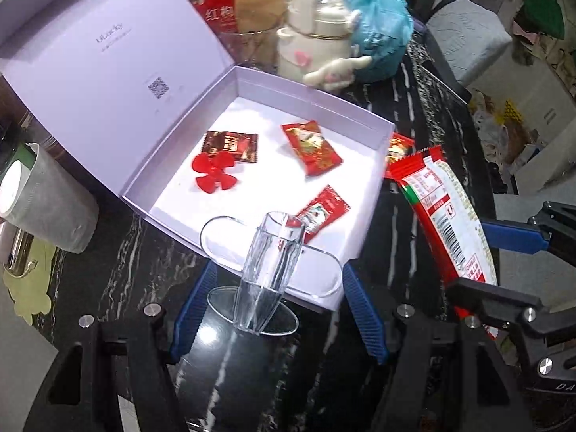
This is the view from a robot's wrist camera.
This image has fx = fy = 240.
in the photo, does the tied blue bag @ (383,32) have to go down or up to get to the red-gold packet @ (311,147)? down
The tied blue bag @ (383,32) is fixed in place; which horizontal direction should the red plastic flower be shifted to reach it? right
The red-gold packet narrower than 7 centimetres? yes
